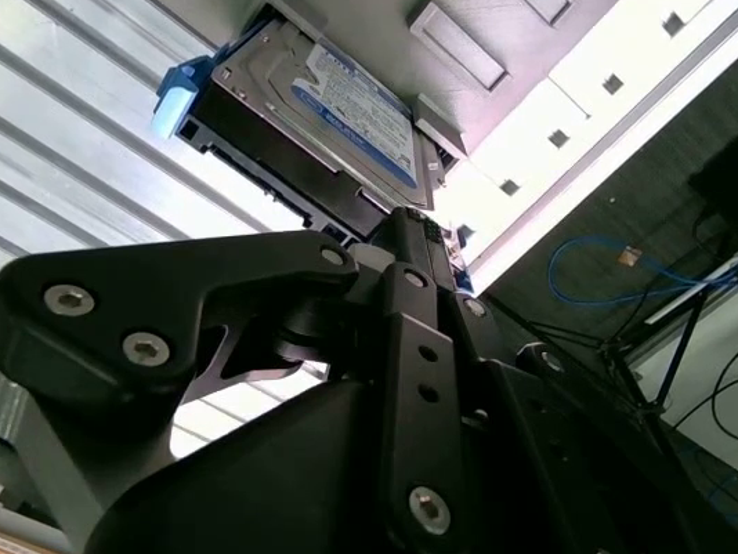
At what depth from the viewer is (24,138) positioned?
0.324m

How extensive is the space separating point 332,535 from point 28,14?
0.331 m

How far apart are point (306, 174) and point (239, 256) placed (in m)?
0.074

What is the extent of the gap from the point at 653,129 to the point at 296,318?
0.286 meters

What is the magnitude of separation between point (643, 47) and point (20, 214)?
15.23 inches

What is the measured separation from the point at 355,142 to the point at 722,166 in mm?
1240

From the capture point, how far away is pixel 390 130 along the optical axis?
0.236 m

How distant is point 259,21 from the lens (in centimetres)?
24.5

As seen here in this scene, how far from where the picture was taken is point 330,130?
0.606 ft

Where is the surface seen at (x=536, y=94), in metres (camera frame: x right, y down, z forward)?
(0.094, -0.102, 0.305)

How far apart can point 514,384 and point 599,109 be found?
0.264m

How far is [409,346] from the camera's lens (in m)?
0.094

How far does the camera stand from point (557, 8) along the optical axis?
26.7 centimetres

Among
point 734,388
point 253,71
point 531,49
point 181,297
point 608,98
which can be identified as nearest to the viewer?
point 181,297

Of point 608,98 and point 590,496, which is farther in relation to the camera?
point 608,98

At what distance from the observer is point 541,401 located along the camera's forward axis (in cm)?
9.3

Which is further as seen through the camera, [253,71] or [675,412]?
[675,412]

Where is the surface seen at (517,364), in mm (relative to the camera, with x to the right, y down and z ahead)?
(31, 18, 113)

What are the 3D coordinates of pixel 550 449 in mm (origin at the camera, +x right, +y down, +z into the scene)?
(27, 26, 82)

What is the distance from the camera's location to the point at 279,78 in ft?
0.610

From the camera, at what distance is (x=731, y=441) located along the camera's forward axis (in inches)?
58.08

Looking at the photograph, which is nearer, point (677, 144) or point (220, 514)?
point (220, 514)

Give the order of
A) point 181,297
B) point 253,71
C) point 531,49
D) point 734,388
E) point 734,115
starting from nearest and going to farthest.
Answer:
point 181,297 → point 253,71 → point 531,49 → point 734,115 → point 734,388
